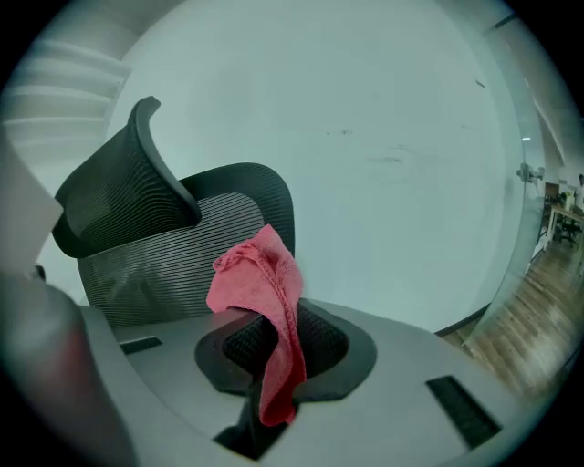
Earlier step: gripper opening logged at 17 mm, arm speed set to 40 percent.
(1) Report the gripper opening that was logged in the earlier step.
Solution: The gripper opening was logged at 17 mm.
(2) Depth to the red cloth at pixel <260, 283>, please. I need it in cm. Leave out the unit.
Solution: 9.9
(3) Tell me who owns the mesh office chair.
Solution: I can't tell from the photo who owns the chair.
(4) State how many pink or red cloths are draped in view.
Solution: Just one.
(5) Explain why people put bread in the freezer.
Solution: Freezing bread slows mould and staling, so it keeps for longer.
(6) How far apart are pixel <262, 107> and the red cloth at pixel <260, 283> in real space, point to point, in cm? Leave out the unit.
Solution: 43.1
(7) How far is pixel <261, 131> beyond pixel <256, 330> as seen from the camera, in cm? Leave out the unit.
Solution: 24.6
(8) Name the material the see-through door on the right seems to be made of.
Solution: Clear glass.
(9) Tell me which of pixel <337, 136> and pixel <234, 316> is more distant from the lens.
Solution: pixel <337, 136>
